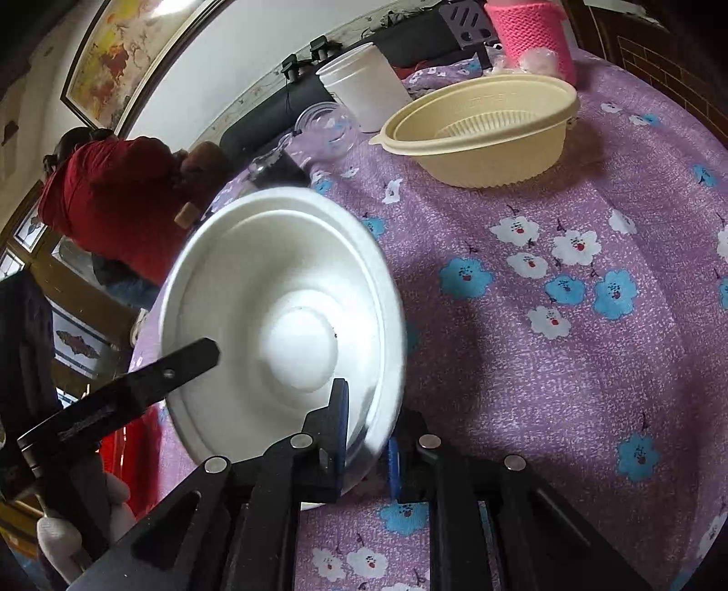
Can you see a white bowl? Return a boolean.
Answer:
True
checking depth order, the spot at pixel [258, 298] or the spot at pixel [239, 94] nearer the camera?
Answer:
The spot at pixel [258, 298].
Give me the range from the camera to the spot at pixel [540, 201].
Answer:
13.2 cm.
